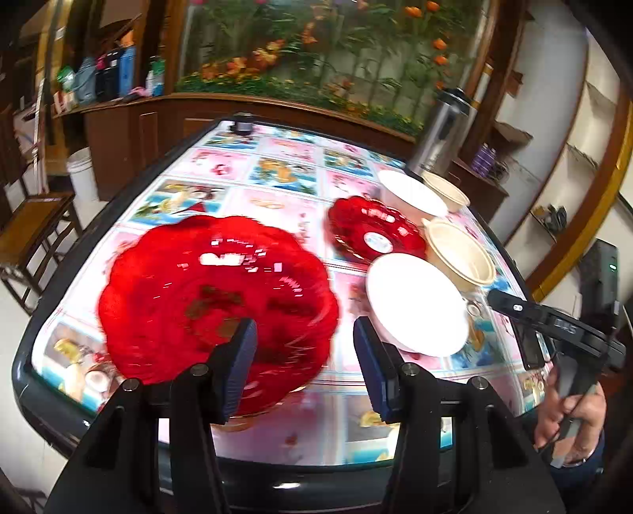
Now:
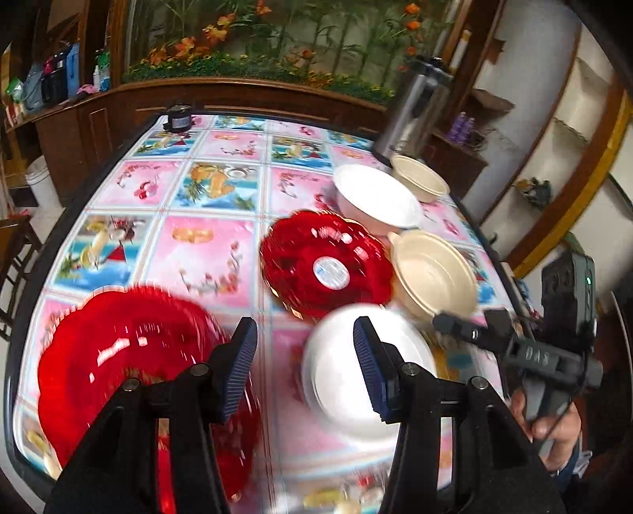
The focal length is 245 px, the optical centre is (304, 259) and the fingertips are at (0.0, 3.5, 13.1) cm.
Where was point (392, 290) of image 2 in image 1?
[427, 256]
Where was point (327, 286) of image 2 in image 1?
[375, 250]
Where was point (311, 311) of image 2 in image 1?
[368, 258]
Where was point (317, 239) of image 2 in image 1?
[367, 217]
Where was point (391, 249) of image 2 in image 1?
[425, 230]
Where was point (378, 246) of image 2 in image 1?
[414, 227]
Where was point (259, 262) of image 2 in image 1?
[323, 228]
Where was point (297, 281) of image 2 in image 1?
[353, 243]
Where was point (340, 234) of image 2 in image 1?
[385, 215]
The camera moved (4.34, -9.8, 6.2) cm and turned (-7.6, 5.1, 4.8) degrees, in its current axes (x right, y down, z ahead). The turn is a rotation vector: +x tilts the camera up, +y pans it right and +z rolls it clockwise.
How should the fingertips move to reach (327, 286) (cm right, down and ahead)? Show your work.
Match in image 1: (375, 250)
Lens distortion: small
With the camera's turn undone = (375, 250) rotated by (7.6, -5.1, -4.8) degrees = (350, 213)
Parallax in y = 213 - 286 = -73 px
Pixels from centre = 213 - 259 = -46 px
Depth = (focal length · move down - pixels from centre · move ahead) / parallax = (245 · (-9.8) - (-46) · 6.2) / (-73) = (-2401 - (-285.2)) / (-73) = -2115.8 / (-73) = 29.0 cm
Right of the camera = (x - centre x) · depth / focal length = (327 - 304) · 29.0 / 245 = 2.7 cm
Down from the camera = (y - centre y) · depth / focal length = (286 - 259) · 29.0 / 245 = 3.2 cm
Offset = (right, down, depth) - fingertips = (2.7, 3.2, 29.0) - (0.0, 3.5, 13.1) = (2.7, -0.3, 15.9) cm
Between the fingers? no
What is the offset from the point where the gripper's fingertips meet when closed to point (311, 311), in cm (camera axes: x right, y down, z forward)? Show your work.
Match in image 1: (368, 258)
Lens distortion: small
With the camera's turn undone = (368, 258) rotated by (7.6, -5.1, -4.8) degrees = (344, 221)
Parallax in y = 221 - 311 = -90 px
Pixels from centre = 221 - 259 = -38 px
Depth = (focal length · move down - pixels from centre · move ahead) / parallax = (245 · (-9.8) - (-38) · 6.2) / (-90) = (-2401 - (-235.6)) / (-90) = -2165.4 / (-90) = 24.1 cm
Right of the camera = (x - centre x) · depth / focal length = (311 - 304) · 24.1 / 245 = 0.7 cm
Down from the camera = (y - centre y) · depth / focal length = (311 - 259) · 24.1 / 245 = 5.1 cm
Offset = (right, down, depth) - fingertips = (0.7, 5.1, 24.1) - (0.0, 3.5, 13.1) = (0.7, 1.6, 11.0) cm
Between the fingers? no
